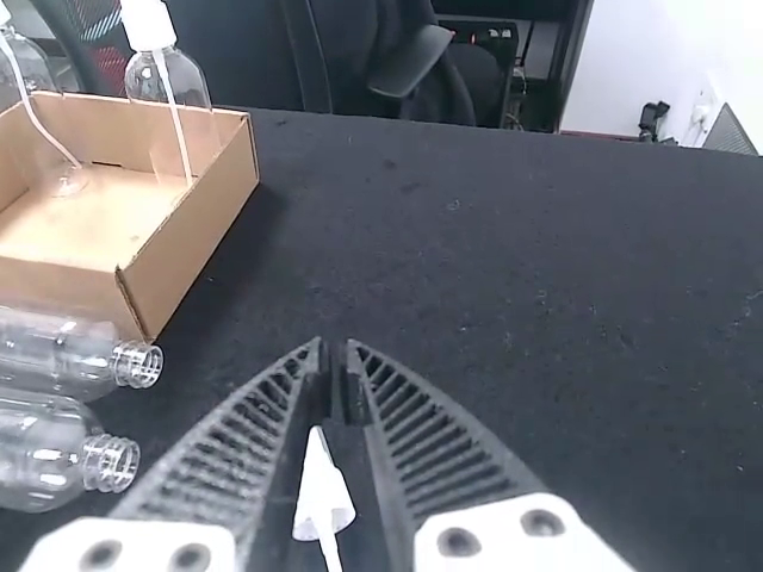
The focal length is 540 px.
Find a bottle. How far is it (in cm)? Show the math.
Position in the image: (60, 455)
Opposite edges: (69, 398), (69, 501)
Apparent size = 501 − 398 = 103 px
Physical size ≈ 3.9 cm
Distance from the camera = focal length × physical size ÷ apparent size = 540 × 3.9 ÷ 103 = 20.4 cm
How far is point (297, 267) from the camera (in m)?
0.288
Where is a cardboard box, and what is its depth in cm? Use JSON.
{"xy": [115, 250], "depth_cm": 29.6}
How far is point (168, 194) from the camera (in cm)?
33.2
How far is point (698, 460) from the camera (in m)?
0.210
